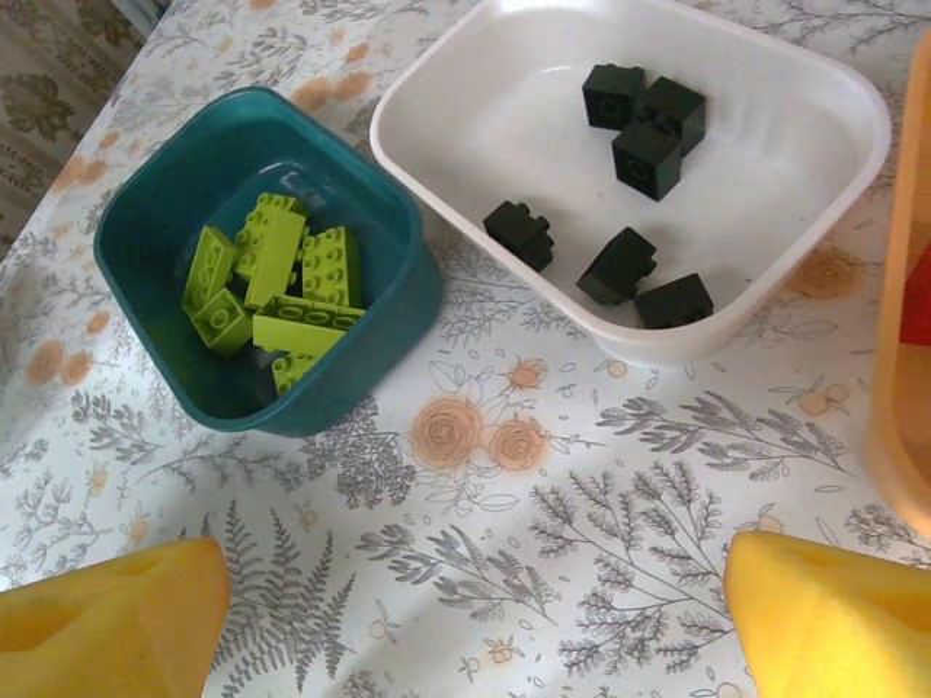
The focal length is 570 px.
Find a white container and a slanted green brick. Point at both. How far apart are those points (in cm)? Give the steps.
White container: at (480, 127), depth ≈ 38.4 cm
Slanted green brick: at (330, 272), depth ≈ 35.3 cm
Gap across the image ≈ 13.9 cm
Depth gap = 38.4 − 35.3 = 3.1 cm
Distance = √(gap across the image² + depth gap²) = √(13.9² + 3.1²) = 14.2 cm
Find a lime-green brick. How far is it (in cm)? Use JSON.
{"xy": [221, 323], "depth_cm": 36.7}
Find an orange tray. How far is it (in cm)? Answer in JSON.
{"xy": [896, 461], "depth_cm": 18.2}
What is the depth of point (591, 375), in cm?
29.7
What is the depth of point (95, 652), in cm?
6.3
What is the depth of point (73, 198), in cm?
53.5
